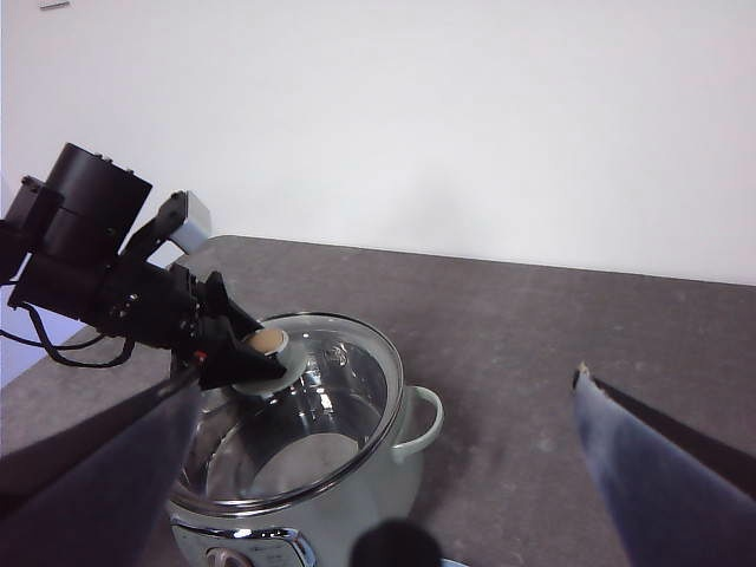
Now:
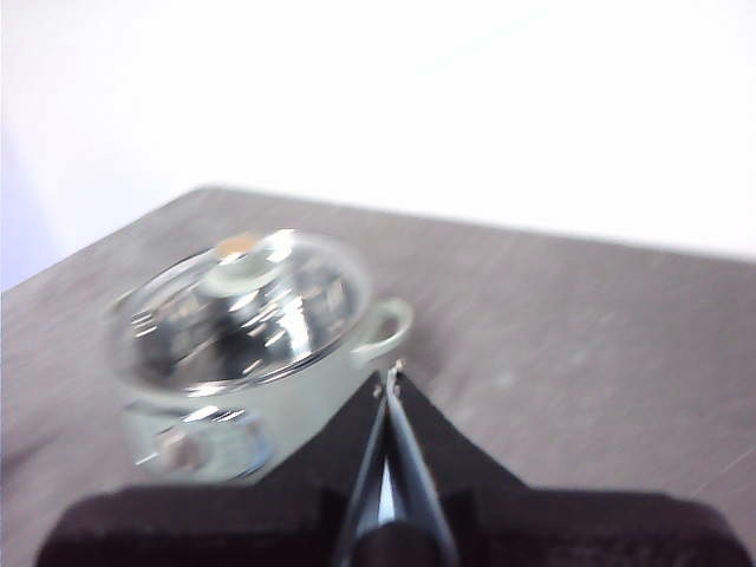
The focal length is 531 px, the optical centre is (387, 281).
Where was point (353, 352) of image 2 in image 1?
[394, 448]
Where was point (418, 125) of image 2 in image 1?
[426, 168]
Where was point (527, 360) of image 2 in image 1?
[563, 420]
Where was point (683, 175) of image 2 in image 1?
[702, 207]
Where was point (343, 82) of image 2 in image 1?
[346, 129]
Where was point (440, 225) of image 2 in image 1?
[455, 265]
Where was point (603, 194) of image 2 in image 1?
[620, 228]
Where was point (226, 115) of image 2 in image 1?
[230, 165]
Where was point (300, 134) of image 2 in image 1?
[306, 180]
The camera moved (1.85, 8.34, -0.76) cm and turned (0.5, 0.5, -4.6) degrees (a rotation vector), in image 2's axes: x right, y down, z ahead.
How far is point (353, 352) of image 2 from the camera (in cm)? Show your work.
Match in image 1: (394, 448)
Lens distortion: small
Corrected for the turn = (394, 448) rotated by (-0.5, -0.5, 4.6) degrees = (376, 453)
Disparity in y = 453 - 352 = 101 px
Pixels from centre = 453 - 281 = 172 px
Depth = (focal length * move down - pixels from centre * move ahead) / disparity = (531 * 8.34 - 172 * (-0.76)) / 101 = (4428.54 - (-130.72)) / 101 = 4559.26 / 101 = 45.1 cm
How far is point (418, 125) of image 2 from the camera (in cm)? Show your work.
Match in image 1: (426, 168)
Lens distortion: small
Corrected for the turn = (426, 168) rotated by (-0.5, -0.5, 4.6) degrees = (430, 176)
Disparity in y = 176 - 125 = 51 px
Pixels from centre = 176 - 281 = -105 px
Depth = (focal length * move down - pixels from centre * move ahead) / disparity = (531 * 8.34 - (-105) * (-0.76)) / 51 = (4428.54 - 79.8) / 51 = 4348.74 / 51 = 85.3 cm
